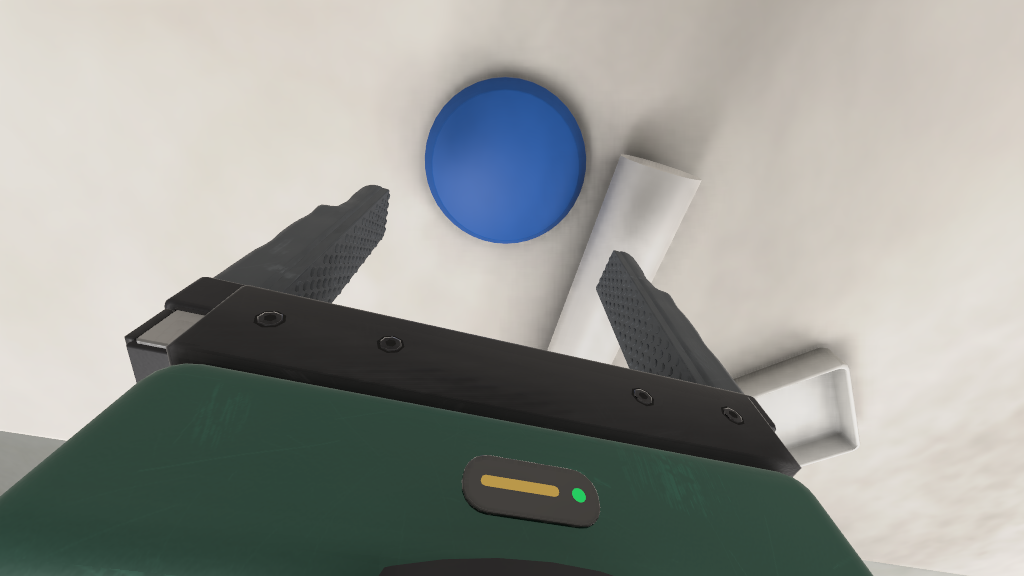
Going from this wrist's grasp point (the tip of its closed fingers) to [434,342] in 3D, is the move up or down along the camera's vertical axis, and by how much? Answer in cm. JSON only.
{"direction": "down", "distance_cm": 3.3}

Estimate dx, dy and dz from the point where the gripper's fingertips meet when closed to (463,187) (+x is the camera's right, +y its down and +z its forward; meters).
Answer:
(-0.025, -0.040, 0.048)

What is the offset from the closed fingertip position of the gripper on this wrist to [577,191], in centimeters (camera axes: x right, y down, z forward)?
(4.9, -4.1, 5.9)

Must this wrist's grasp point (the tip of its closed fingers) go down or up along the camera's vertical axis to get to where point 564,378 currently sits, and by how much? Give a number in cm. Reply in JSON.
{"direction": "down", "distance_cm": 4.0}

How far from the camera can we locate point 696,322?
12.42 inches

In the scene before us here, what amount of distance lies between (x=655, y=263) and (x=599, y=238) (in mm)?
38

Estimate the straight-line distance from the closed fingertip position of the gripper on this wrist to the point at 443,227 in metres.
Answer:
0.098

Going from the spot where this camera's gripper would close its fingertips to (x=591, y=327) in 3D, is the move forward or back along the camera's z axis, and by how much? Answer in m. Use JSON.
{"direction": "forward", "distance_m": 0.069}

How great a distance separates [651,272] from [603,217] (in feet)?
0.153

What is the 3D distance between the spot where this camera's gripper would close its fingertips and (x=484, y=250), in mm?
96

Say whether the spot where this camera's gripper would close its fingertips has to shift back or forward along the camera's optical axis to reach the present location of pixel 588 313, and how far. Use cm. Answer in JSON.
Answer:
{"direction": "forward", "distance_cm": 6.7}

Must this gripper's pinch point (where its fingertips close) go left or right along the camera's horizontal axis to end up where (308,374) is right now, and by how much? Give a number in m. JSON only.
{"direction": "left", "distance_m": 0.026}

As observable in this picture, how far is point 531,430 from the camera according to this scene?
0.195ft

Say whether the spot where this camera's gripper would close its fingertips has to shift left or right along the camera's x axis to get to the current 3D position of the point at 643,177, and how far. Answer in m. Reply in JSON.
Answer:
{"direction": "right", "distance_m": 0.080}

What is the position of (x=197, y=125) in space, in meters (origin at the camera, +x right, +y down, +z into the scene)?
(-0.198, -0.102, 0.233)

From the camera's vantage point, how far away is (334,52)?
21.4 cm

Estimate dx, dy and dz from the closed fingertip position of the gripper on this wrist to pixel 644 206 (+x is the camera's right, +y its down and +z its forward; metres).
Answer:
(0.082, -0.024, 0.029)

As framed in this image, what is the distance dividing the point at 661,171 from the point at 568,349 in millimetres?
132

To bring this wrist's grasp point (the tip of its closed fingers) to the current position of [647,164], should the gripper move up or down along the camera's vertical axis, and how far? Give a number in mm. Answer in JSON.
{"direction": "up", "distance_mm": 49}

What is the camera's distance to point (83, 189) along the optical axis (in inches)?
9.95
